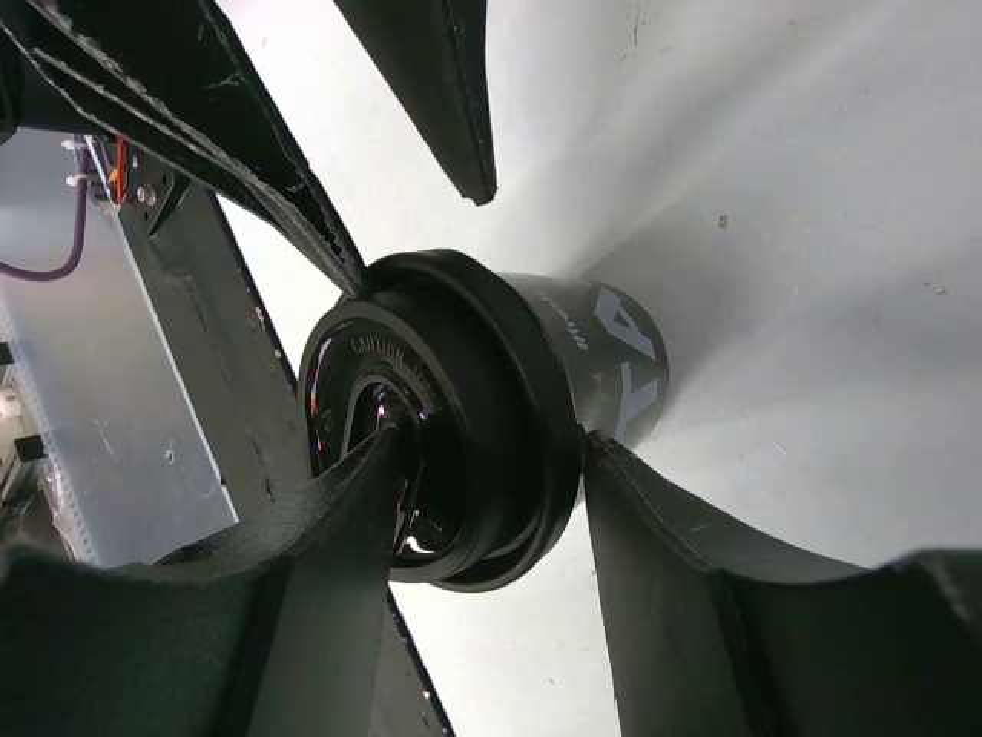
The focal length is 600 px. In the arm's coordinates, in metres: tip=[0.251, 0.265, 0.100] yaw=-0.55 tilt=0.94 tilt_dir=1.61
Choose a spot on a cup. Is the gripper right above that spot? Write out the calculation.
Cup: at (614, 361)
Where the gripper would land: (493, 440)
Error right in the image ≈ 0.017 m
Error up in the image ≈ 0.018 m
Image right, in the arm's axes = (cos(yaw), sin(yaw)) = (cos(-0.55), sin(-0.55)) = (0.853, -0.523)
Image up, in the arm's axes = (-sin(yaw), cos(yaw)) = (0.523, 0.853)
Move = error right · image right + error up · image up = 0.017 · (0.853, -0.523) + 0.018 · (0.523, 0.853) = (0.024, 0.006) m
Goal = tip + move = (0.251, 0.265) + (0.024, 0.006) = (0.275, 0.271) m
Length of the move = √(0.024² + 0.006²) = 0.025 m
Lined up (within 0.02 m)? 0.025 ≥ 0.02, so no
